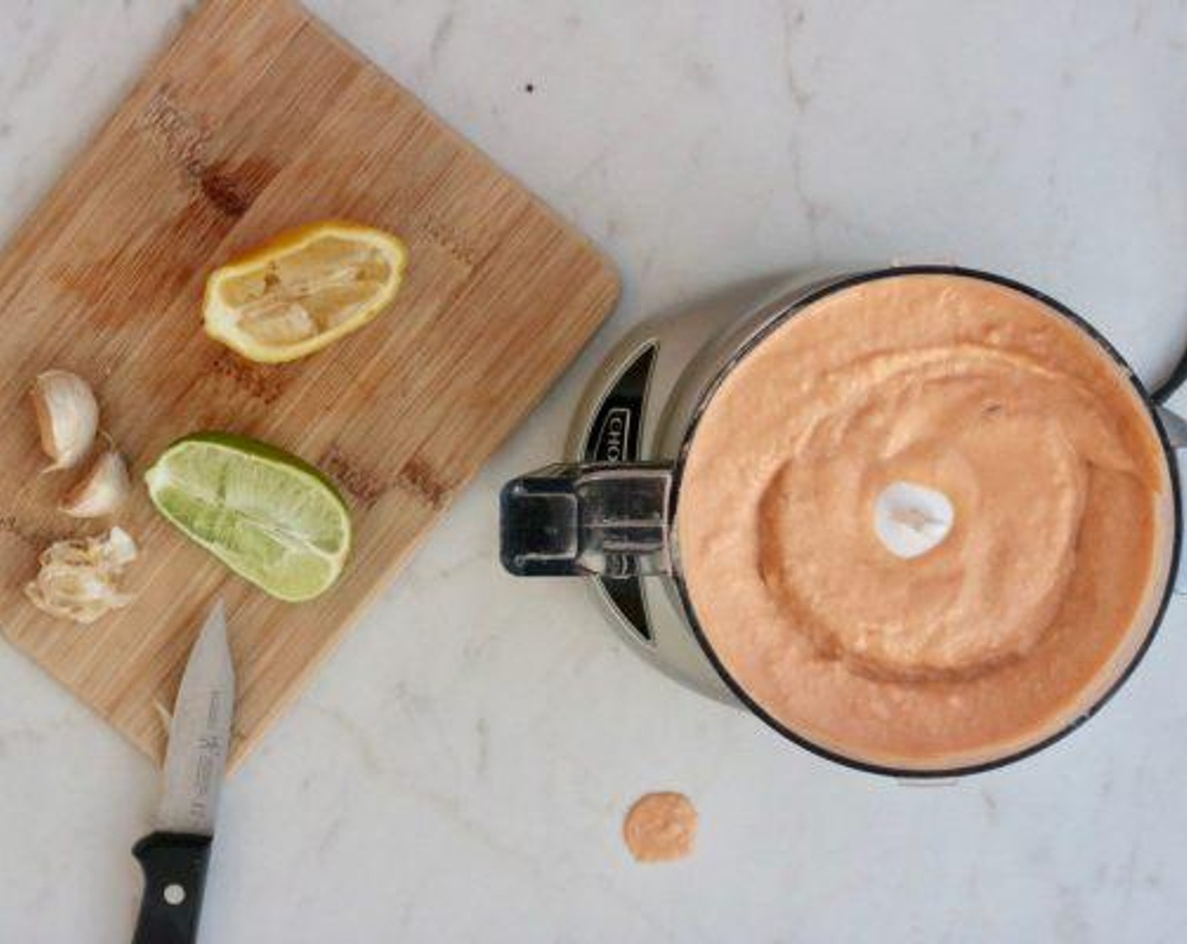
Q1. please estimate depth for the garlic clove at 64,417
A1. It's about 68.3 cm away.

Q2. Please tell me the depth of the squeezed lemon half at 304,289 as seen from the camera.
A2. Looks like 68.9 cm.

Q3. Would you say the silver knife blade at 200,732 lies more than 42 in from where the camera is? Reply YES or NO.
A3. NO

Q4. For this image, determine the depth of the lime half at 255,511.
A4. 69.2 cm, roughly.

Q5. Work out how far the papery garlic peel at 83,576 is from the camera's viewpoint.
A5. It's 69.1 cm away.

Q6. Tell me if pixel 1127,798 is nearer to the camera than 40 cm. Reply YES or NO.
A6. NO

